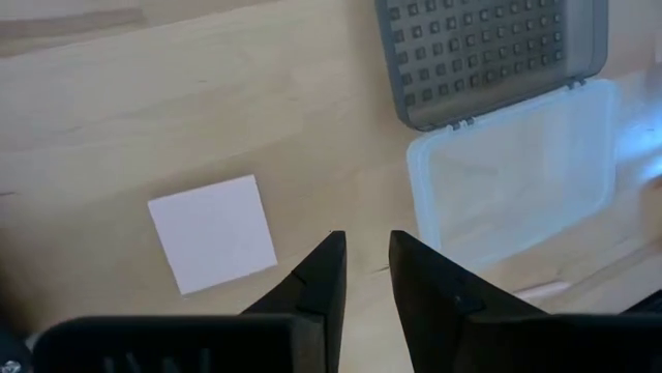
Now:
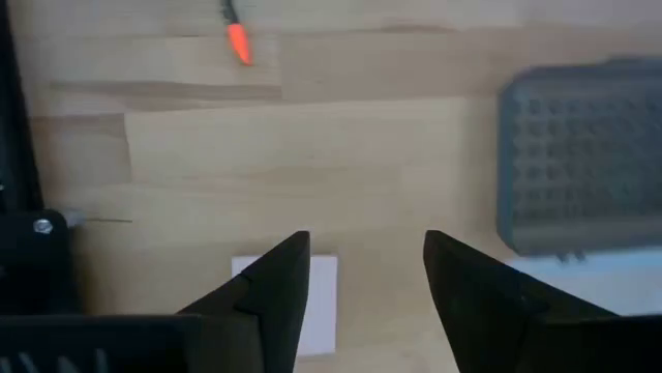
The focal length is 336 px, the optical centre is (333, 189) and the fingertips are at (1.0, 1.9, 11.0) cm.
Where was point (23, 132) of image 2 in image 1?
out of view
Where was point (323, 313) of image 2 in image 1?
[256, 231]
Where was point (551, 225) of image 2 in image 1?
[442, 99]
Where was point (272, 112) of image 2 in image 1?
[139, 39]
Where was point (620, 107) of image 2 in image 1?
out of view
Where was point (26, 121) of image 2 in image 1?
out of view
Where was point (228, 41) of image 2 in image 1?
out of view
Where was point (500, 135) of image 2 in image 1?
[380, 21]
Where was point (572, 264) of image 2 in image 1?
[464, 130]
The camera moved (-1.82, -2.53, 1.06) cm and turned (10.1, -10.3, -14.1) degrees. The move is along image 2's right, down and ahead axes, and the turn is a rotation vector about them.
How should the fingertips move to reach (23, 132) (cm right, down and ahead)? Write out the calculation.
In image 1: out of view, so can't triangulate
Depth by eye ≈ 21.4 cm
Right of the camera ≈ -20.1 cm
Down from the camera ≈ -3.7 cm
Offset = (right, down, depth) - fingertips = (-20.1, -3.7, 21.4) - (1.0, 1.9, 11.0) = (-21.1, -5.6, 10.4) cm
Between the fingers? no
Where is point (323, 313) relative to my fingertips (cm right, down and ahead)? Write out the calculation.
In image 1: (256, 231)
Lens distortion: small
With the camera's turn undone = (256, 231) rotated by (-10.1, 10.3, 14.1) degrees = (301, 278)
Parallax in y = 278 - 313 = -35 px
Pixels from centre = 278 - 189 = 89 px
Depth = (focal length * move down - pixels from centre * move ahead) / parallax = (336 * (-2.53) - 89 * 1.06) / (-35) = (-850.08 - 94.34) / (-35) = -944.42 / (-35) = 27.0 cm
Right of the camera = (x - centre x) * depth / focal length = (323 - 333) * 27.0 / 336 = -0.8 cm
Down from the camera = (y - centre y) * depth / focal length = (313 - 189) * 27.0 / 336 = 10.0 cm
Offset = (right, down, depth) - fingertips = (-0.8, 10.0, 27.0) - (1.0, 1.9, 11.0) = (-1.8, 8.1, 16.0) cm
Between the fingers? no
